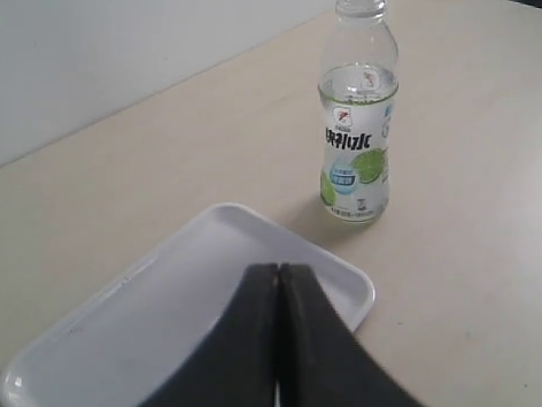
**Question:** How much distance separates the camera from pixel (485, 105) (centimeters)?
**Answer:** 69.0 cm.

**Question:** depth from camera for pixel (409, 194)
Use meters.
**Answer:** 0.578 m.

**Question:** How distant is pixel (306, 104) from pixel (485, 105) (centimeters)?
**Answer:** 22.1 cm.

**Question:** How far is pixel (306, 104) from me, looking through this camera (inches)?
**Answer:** 28.2 in.

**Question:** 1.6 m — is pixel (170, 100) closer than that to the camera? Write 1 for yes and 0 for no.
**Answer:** 1

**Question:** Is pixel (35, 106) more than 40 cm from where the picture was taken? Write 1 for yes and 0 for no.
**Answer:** 1

